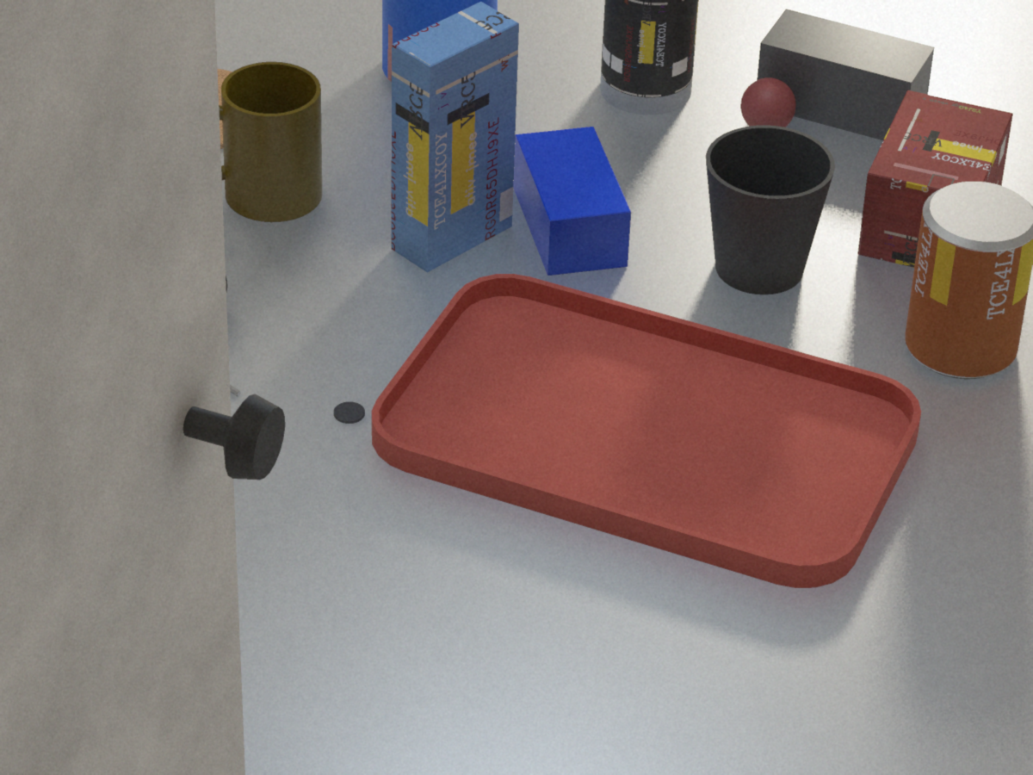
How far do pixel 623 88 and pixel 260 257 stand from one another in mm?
315

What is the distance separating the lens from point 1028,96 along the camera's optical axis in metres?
2.192

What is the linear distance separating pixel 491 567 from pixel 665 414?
7.13 inches

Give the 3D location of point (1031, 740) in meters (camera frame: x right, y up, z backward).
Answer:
(0.290, -0.199, -1.673)

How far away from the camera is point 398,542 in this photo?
178.8 cm

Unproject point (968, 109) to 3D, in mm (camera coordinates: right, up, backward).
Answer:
(312, 192, -2052)

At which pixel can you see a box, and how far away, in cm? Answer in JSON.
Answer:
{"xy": [453, 135], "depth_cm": 194.8}

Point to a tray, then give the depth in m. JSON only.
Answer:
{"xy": [650, 428], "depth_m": 1.874}

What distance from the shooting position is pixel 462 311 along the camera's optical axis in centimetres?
196.2

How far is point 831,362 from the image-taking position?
190.7cm

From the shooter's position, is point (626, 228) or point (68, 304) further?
point (626, 228)

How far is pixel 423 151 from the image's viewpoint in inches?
76.49

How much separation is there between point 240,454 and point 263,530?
86.5cm

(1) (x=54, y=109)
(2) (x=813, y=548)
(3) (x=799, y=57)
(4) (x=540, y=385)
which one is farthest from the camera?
(3) (x=799, y=57)

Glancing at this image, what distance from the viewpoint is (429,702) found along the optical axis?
1683 millimetres

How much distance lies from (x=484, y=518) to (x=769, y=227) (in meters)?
0.296

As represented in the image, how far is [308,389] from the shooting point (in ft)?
6.232

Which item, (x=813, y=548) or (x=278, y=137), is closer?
(x=813, y=548)

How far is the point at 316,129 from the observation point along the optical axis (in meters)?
2.018
